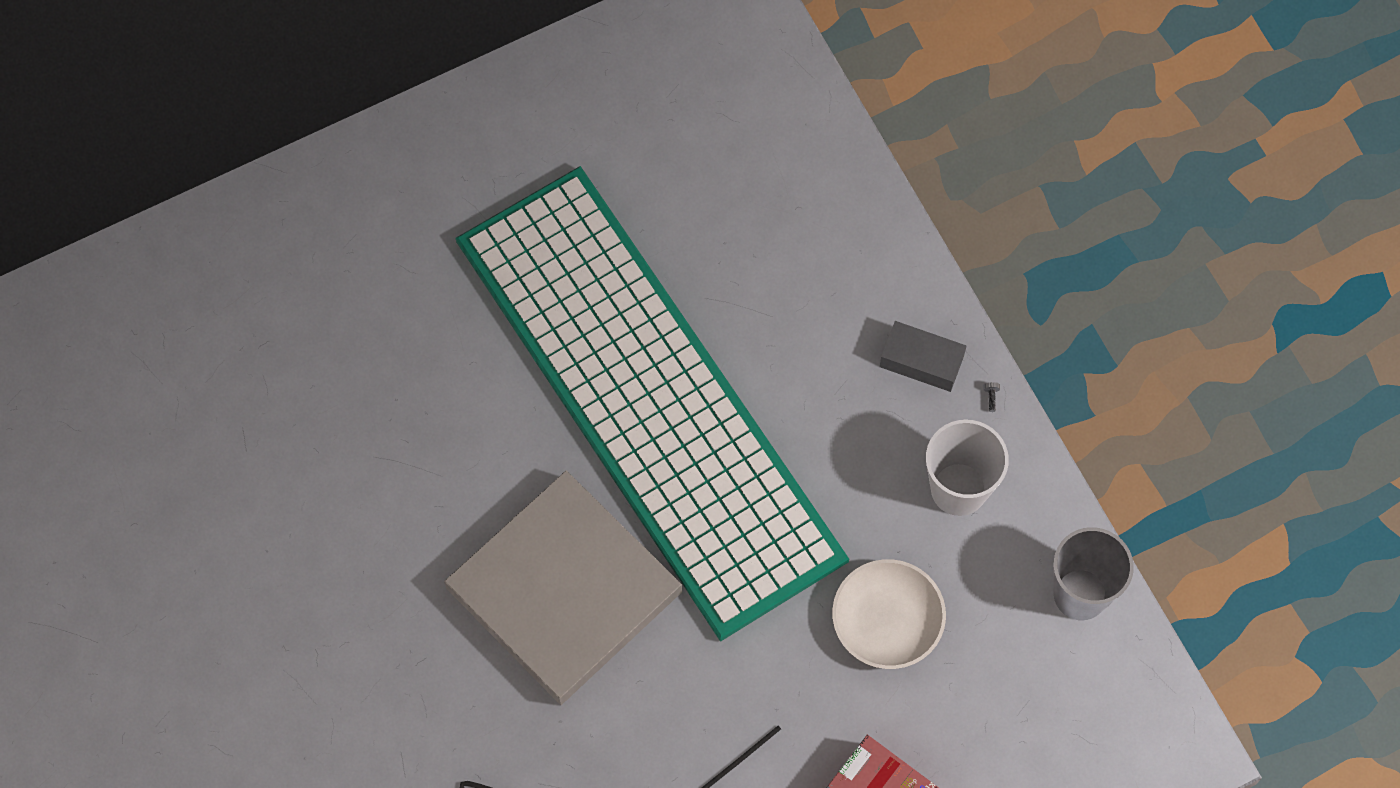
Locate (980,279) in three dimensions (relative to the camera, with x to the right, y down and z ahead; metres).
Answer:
(0.323, -0.132, 3.261)

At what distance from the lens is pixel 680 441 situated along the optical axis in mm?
2439

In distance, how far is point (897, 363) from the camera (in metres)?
2.453

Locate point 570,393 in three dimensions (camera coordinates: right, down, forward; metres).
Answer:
(-0.112, 0.000, 2.454)

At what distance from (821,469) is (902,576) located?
120 mm

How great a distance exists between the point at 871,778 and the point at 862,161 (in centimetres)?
57.1

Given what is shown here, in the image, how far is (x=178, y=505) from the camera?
7.986ft

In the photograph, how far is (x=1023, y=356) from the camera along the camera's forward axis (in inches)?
127.11

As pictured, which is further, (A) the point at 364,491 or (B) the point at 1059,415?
(B) the point at 1059,415

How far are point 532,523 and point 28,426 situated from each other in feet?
1.481

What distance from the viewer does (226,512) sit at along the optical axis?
243.2 cm

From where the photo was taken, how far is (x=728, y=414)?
2444mm

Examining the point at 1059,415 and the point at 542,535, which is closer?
the point at 542,535

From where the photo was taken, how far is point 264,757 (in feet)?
7.738

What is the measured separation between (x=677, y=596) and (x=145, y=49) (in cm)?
63.2

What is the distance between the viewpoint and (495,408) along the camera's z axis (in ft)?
8.085

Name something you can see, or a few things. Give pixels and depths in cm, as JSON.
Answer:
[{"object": "cup", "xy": [965, 465], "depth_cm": 244.2}, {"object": "box", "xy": [563, 587], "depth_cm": 238.3}]
